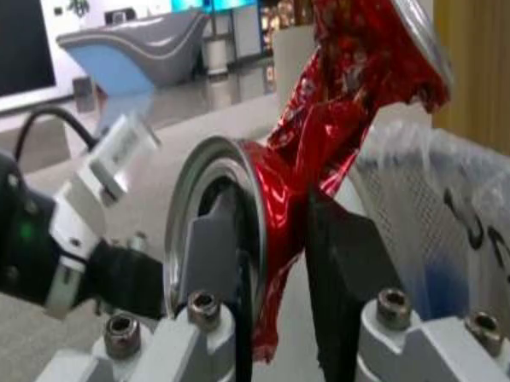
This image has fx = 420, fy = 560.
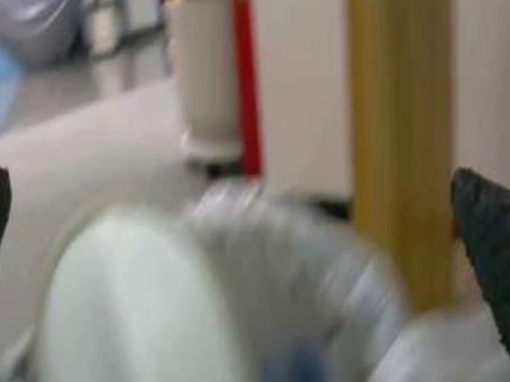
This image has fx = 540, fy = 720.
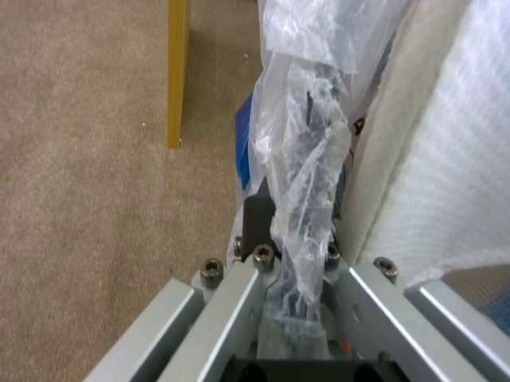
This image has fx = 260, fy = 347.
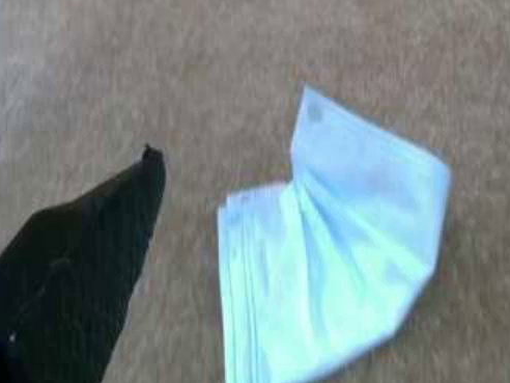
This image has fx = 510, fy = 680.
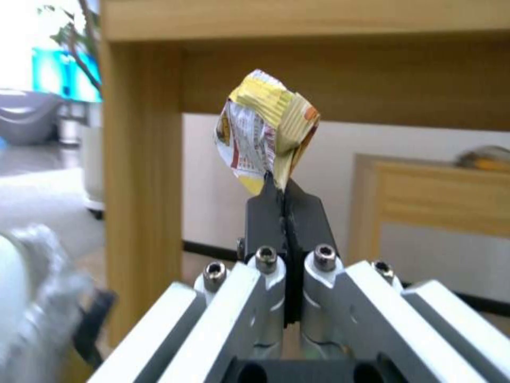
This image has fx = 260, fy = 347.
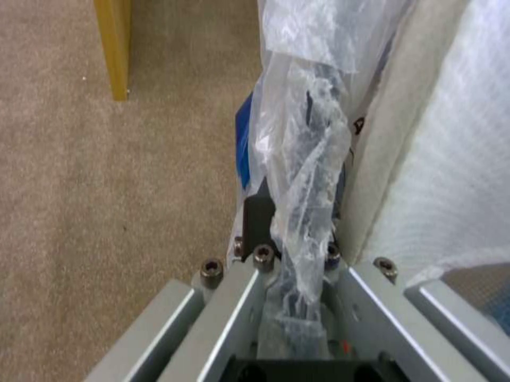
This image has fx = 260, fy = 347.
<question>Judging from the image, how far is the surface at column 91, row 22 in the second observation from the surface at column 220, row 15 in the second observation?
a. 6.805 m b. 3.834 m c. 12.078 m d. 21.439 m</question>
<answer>b</answer>
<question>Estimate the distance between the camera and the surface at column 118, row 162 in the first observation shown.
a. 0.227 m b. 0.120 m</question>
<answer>a</answer>
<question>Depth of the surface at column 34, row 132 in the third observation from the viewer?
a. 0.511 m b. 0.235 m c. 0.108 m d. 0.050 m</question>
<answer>a</answer>
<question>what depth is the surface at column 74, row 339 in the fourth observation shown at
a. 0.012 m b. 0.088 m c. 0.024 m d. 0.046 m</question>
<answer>b</answer>
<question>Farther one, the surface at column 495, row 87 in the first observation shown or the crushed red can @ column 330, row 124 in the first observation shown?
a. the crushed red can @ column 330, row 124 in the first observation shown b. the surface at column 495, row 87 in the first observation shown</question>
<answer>b</answer>
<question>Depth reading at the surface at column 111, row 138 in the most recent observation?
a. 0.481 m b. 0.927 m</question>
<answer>a</answer>
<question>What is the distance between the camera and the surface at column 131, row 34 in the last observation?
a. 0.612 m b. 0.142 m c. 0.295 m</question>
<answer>a</answer>
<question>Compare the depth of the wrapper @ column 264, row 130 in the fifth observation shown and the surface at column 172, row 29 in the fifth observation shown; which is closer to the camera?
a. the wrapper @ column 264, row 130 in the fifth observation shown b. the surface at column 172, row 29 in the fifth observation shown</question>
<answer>a</answer>
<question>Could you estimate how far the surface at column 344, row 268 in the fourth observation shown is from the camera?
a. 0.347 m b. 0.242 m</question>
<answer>b</answer>
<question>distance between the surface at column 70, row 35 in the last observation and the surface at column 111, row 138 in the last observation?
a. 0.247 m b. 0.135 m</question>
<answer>a</answer>
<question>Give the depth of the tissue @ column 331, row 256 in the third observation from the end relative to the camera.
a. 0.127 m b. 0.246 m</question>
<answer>b</answer>
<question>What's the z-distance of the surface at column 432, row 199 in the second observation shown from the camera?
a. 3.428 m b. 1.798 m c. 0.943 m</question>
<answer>c</answer>
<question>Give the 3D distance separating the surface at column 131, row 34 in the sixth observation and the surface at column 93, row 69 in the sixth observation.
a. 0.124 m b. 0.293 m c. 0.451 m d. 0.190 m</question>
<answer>a</answer>
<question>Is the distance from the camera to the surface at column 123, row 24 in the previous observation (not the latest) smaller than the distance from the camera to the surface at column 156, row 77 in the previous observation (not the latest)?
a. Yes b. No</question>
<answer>a</answer>
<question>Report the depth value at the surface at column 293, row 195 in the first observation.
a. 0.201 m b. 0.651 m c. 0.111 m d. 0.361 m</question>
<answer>c</answer>
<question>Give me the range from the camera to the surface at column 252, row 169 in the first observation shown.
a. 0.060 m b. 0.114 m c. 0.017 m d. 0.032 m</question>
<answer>b</answer>
